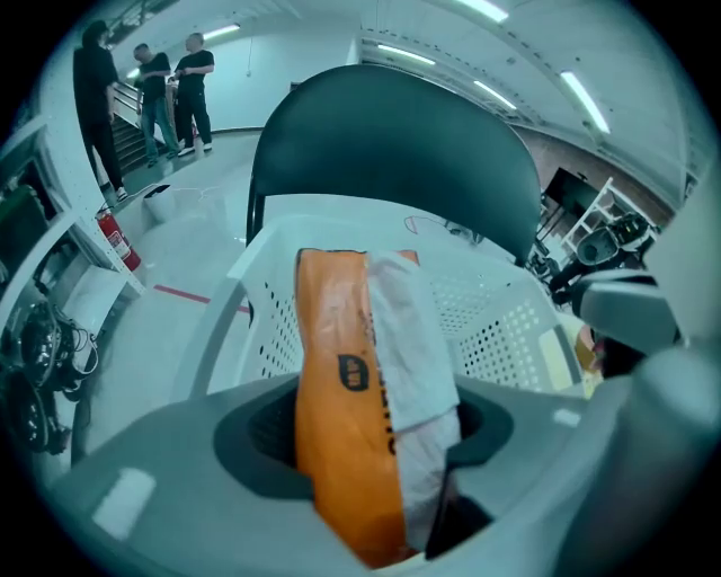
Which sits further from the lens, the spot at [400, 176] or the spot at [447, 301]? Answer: The spot at [447, 301]
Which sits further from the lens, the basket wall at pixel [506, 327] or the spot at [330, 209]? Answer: The spot at [330, 209]
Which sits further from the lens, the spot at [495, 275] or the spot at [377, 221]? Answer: The spot at [377, 221]
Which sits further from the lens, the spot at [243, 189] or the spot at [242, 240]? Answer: The spot at [243, 189]
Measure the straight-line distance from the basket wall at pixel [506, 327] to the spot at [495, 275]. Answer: About 4.1 inches
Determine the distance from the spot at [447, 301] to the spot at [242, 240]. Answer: About 47.2 inches
